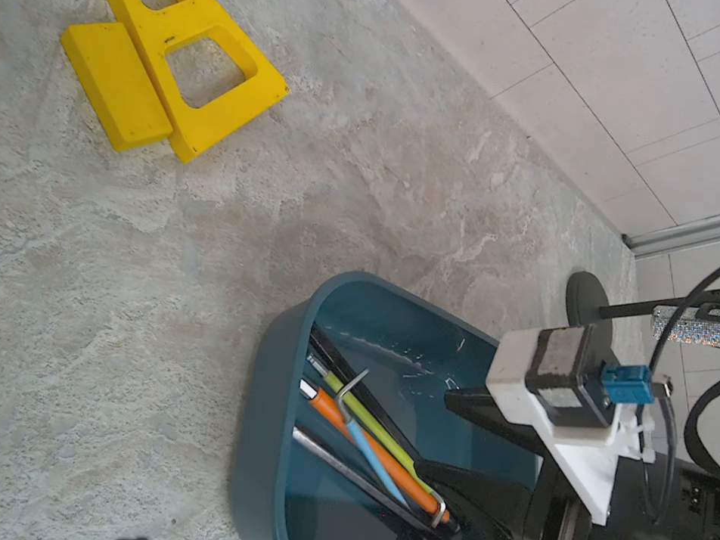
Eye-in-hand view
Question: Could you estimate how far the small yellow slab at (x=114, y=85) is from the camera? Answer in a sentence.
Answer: The small yellow slab at (x=114, y=85) has a depth from the camera of 26.3 cm.

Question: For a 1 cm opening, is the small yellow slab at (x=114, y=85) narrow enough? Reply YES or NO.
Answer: NO

